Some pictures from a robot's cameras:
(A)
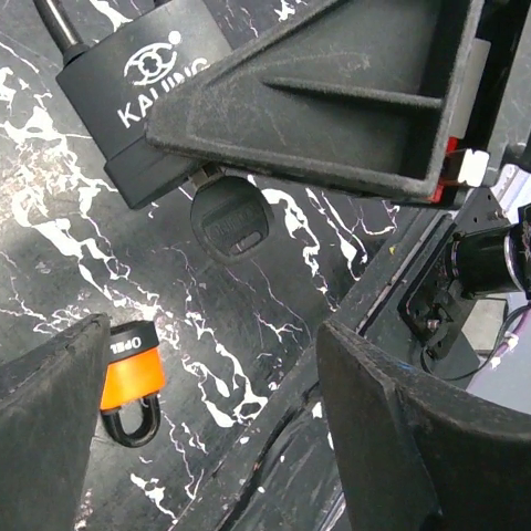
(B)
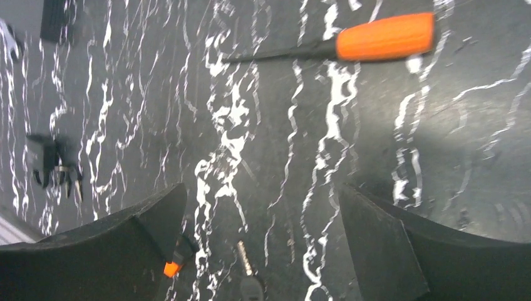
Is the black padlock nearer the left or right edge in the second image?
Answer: left
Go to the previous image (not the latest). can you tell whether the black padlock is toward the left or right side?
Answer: left
